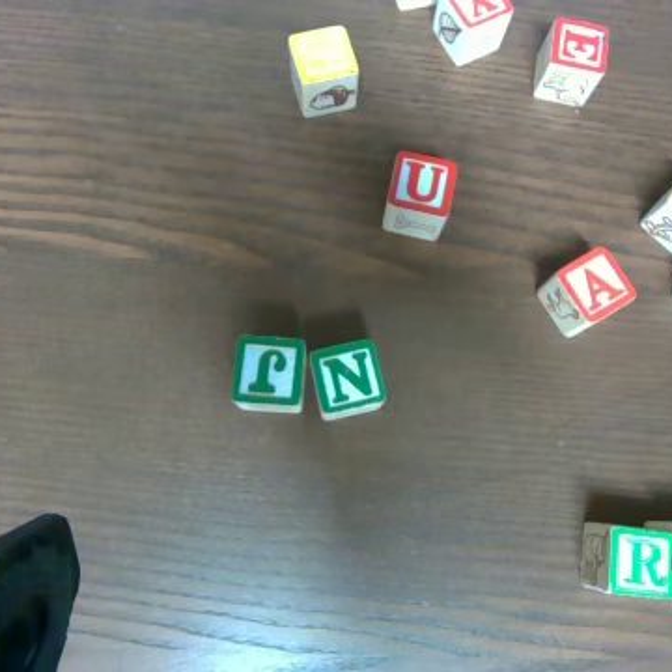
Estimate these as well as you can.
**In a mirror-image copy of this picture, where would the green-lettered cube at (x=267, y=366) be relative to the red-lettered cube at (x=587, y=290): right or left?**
right

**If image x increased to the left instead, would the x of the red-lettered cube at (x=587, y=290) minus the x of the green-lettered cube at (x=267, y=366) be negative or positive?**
negative

